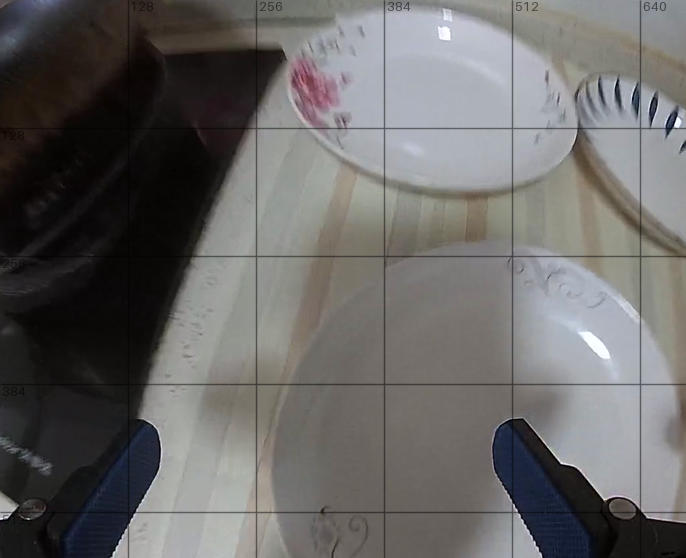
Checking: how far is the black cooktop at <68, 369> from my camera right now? 0.235 m.
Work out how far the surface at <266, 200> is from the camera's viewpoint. 0.286 m.
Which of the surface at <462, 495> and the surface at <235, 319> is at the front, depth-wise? The surface at <462, 495>.
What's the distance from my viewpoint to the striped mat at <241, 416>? 0.225 m.
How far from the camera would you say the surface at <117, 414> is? 0.223 m.
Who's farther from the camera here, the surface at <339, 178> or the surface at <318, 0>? The surface at <318, 0>.
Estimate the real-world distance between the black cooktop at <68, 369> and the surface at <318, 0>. 0.423 m.
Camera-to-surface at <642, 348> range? 0.209 m.
